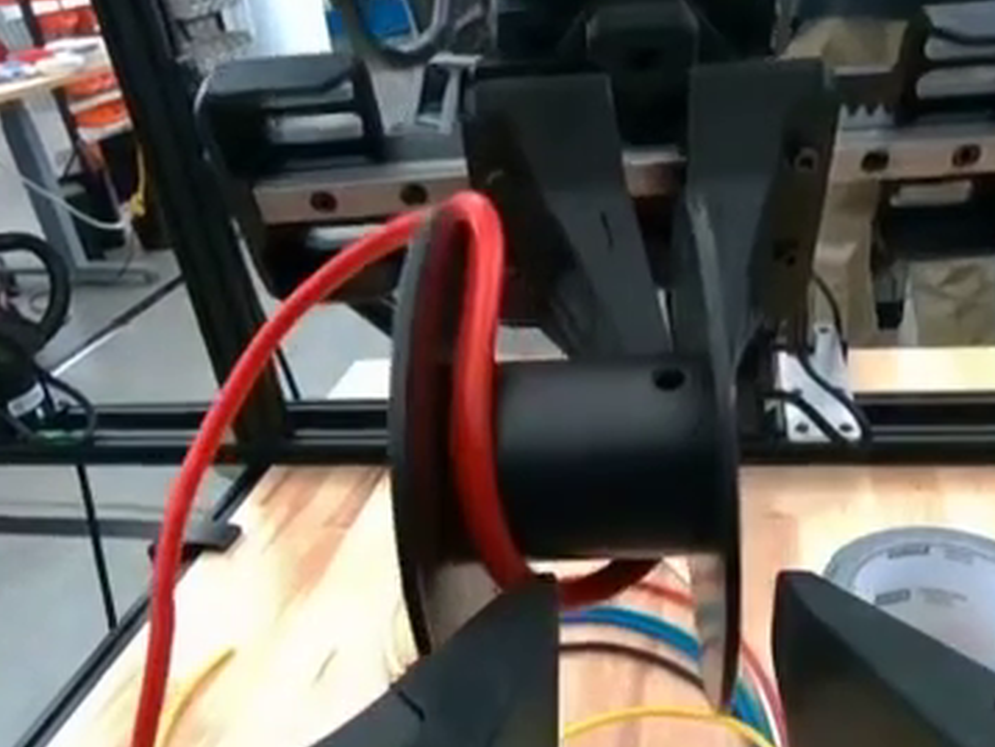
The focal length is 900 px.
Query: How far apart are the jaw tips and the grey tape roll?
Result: 14.5 inches
